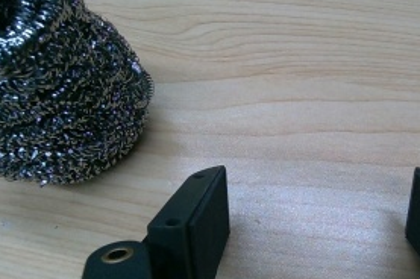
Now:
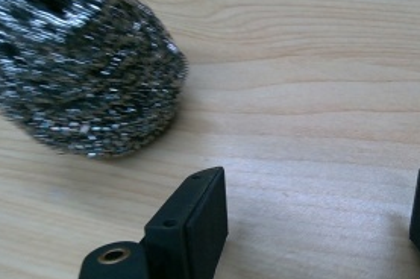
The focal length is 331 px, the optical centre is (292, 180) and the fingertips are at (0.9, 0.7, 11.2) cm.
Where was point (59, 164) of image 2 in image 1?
[10, 191]
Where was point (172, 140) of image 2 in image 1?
[137, 163]
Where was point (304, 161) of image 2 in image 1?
[277, 185]
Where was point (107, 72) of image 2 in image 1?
[57, 94]
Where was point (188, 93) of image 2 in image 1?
[156, 113]
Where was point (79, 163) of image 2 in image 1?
[32, 189]
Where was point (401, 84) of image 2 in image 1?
[378, 103]
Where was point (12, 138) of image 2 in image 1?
out of view
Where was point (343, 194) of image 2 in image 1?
[331, 209]
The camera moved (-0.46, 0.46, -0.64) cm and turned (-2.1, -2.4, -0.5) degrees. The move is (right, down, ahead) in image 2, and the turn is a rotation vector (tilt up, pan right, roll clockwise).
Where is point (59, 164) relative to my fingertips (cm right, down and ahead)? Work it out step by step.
Match in image 1: (10, 191)
Lens distortion: small
With the camera's turn undone = (10, 191) rotated by (2.1, 2.4, 0.5) degrees = (33, 176)
Shift in x = 33 - 59 = -26 px
Pixels from centre = 33 - 292 = -259 px
Depth = (focal length * move right - pixels from centre * move ahead) / shift = (331 * (-0.46) - (-259) * (-0.64)) / (-26) = (-152.26 - 165.76) / (-26) = -318.02 / (-26) = 12.2 cm
Right of the camera = (x - centre x) * depth / focal length = (59 - 292) * 12.2 / 331 = -8.6 cm
Down from the camera = (y - centre y) * depth / focal length = (164 - 180) * 12.2 / 331 = -0.6 cm
From the fingertips = (right, down, depth) - fingertips = (-8.6, -0.6, 12.2) - (0.9, 0.7, 11.2) = (-9.5, -1.3, 1.0) cm
Would closing now pinch that exact spot? no
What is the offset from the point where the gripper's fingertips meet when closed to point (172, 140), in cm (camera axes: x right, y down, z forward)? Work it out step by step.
Match in image 1: (137, 163)
Lens distortion: small
With the camera's turn undone = (137, 163) rotated by (2.1, 2.4, 0.5) degrees = (153, 150)
Shift in x = 153 - 172 = -19 px
Pixels from centre = 153 - 292 = -139 px
Depth = (focal length * move right - pixels from centre * move ahead) / shift = (331 * (-0.46) - (-139) * (-0.64)) / (-19) = (-152.26 - 88.96) / (-19) = -241.22 / (-19) = 12.7 cm
Right of the camera = (x - centre x) * depth / focal length = (172 - 292) * 12.7 / 331 = -4.6 cm
Down from the camera = (y - centre y) * depth / focal length = (140 - 180) * 12.7 / 331 = -1.5 cm
From the fingertips = (right, down, depth) - fingertips = (-4.6, -1.5, 12.7) - (0.9, 0.7, 11.2) = (-5.5, -2.2, 1.5) cm
Would closing now pinch that exact spot? no
